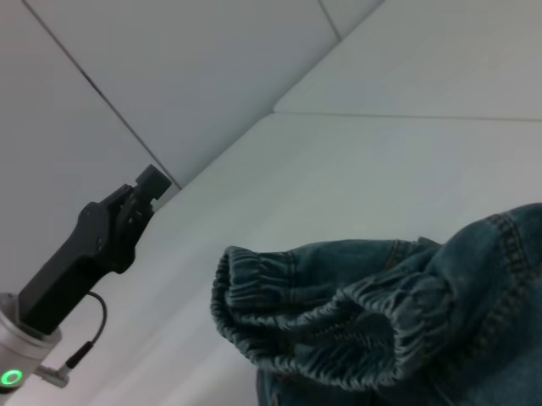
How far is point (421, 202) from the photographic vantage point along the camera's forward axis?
1.528 feet

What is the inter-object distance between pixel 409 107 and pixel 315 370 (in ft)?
1.295

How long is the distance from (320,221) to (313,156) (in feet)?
0.471

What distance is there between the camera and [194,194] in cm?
77.7

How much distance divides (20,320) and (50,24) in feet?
1.564

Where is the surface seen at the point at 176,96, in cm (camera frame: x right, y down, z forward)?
(-15.6, -17.1, 80.6)

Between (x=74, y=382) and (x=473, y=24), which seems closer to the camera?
(x=74, y=382)

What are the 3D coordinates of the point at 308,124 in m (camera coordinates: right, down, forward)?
(0.047, -0.115, 0.735)

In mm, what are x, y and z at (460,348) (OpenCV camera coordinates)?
(102, 79, 286)

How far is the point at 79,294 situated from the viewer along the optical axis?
384 mm

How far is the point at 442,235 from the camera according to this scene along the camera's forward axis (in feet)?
1.377

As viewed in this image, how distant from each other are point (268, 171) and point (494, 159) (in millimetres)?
315

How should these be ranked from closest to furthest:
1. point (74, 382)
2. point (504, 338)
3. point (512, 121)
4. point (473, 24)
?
point (504, 338) < point (512, 121) < point (74, 382) < point (473, 24)

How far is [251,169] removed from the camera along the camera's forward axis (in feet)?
2.396

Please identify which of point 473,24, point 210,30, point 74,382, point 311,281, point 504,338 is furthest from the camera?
point 210,30

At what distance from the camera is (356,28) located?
36.62 inches

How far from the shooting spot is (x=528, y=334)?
27.9 centimetres

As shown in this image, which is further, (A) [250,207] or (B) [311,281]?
(A) [250,207]

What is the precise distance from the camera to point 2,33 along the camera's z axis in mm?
673

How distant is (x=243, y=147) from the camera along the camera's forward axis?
808mm

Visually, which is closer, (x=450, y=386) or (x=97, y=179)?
(x=450, y=386)

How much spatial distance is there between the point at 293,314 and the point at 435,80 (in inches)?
16.14

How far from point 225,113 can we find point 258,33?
0.142 metres
